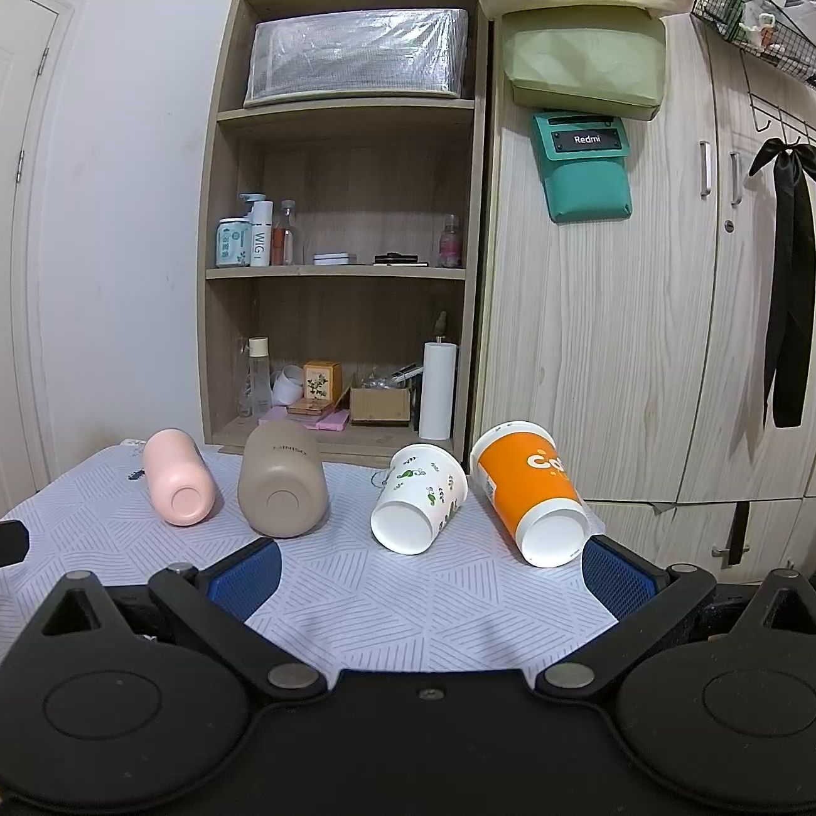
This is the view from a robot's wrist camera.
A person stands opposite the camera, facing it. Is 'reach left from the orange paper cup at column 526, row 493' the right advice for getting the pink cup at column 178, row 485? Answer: No
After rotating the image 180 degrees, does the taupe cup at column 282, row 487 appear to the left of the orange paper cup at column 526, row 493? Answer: No
